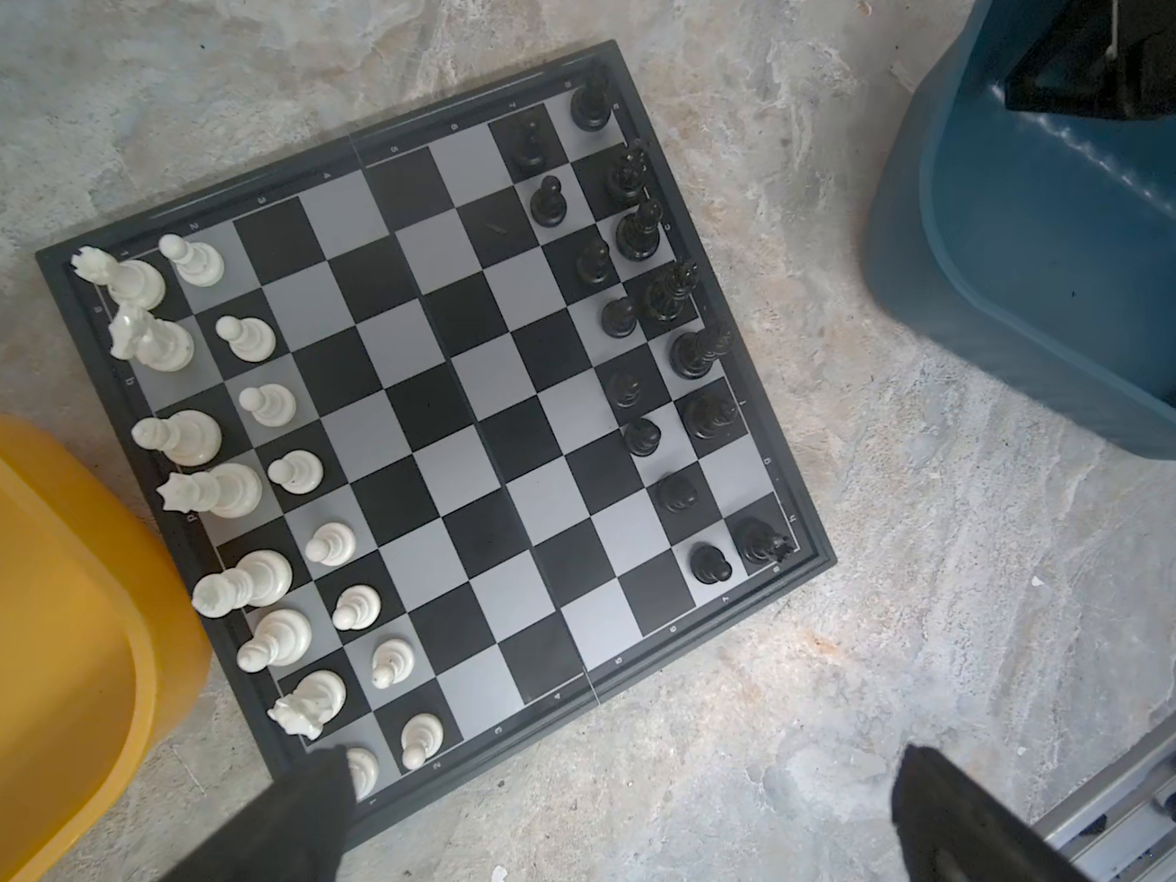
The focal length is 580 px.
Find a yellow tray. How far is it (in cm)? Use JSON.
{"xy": [14, 647], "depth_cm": 23.2}
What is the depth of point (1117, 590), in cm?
32.3
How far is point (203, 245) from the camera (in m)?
0.229
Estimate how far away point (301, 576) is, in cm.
23.3
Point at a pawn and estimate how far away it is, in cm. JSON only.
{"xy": [198, 265], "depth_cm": 22.3}
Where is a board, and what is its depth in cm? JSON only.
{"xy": [447, 358], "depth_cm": 24.7}
